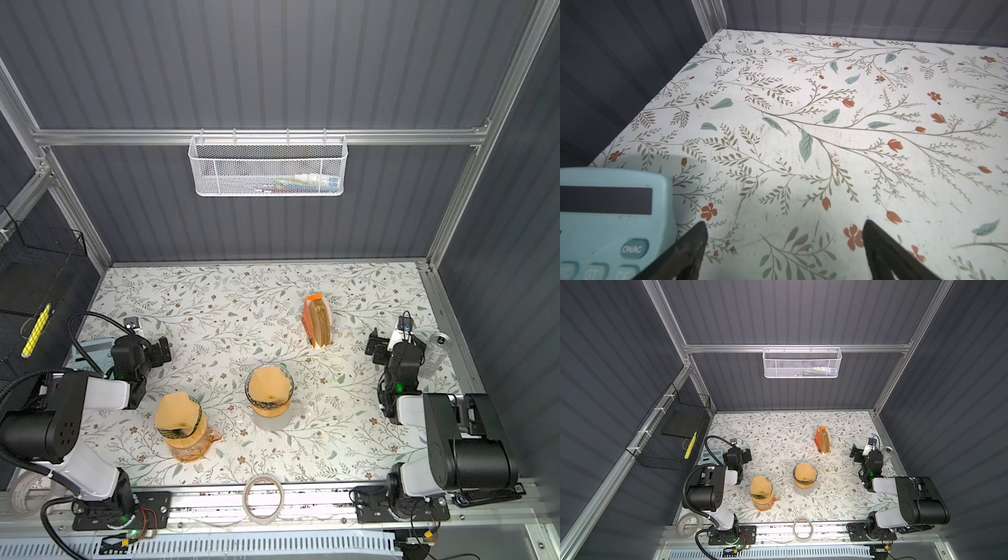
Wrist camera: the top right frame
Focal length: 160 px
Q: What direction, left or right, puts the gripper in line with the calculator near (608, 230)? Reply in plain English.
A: Left.
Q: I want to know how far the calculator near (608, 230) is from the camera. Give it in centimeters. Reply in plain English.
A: The camera is 11.3 centimetres from the calculator near (608, 230).
